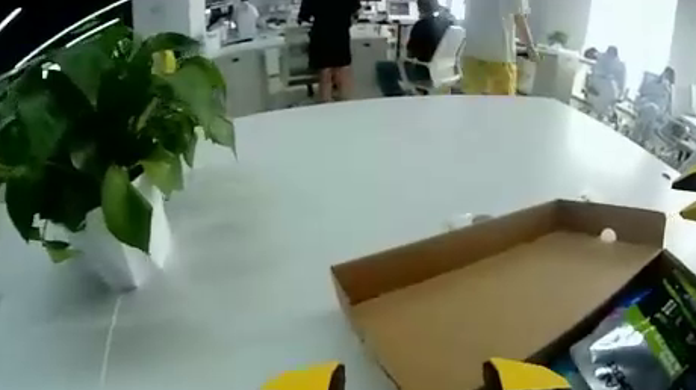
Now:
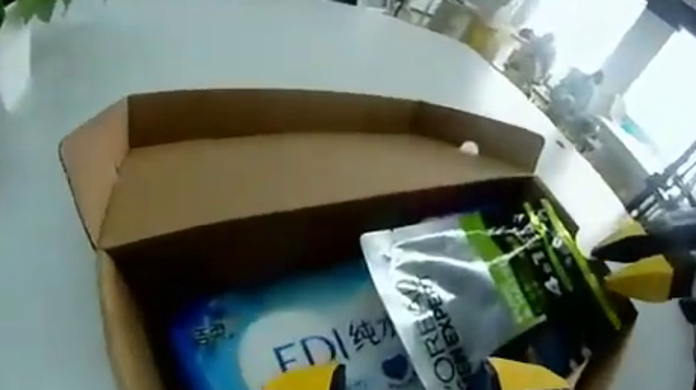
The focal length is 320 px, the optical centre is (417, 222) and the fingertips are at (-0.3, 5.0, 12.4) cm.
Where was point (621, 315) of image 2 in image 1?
out of view
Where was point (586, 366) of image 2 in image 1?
out of view
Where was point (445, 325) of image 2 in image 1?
out of view
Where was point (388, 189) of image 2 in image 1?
[578, 313]
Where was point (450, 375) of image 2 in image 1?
out of view
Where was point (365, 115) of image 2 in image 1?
[519, 229]
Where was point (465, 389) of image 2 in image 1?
out of view
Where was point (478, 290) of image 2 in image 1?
[645, 361]
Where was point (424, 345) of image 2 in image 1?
out of view
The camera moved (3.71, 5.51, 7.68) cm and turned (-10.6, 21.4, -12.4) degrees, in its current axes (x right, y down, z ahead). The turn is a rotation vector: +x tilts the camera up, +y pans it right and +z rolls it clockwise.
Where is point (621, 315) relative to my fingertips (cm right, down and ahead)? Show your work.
In image 1: out of view, so can't triangulate
Depth by eye ~ 20.7 cm
Right of the camera ~ 16.1 cm
Down from the camera ~ 7.3 cm
Offset = (right, down, depth) - fingertips = (16.1, 7.3, 20.7) - (-0.3, 5.0, 12.4) = (16.4, 2.3, 8.3) cm
Between the fingers? no
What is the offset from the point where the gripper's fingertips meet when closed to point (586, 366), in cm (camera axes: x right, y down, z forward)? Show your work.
In image 1: out of view, so can't triangulate
Depth by eye ~ 17.1 cm
Right of the camera ~ 11.0 cm
Down from the camera ~ 9.3 cm
Offset = (right, down, depth) - fingertips = (11.0, 9.3, 17.1) - (-0.3, 5.0, 12.4) = (11.3, 4.3, 4.7) cm
Between the fingers? no
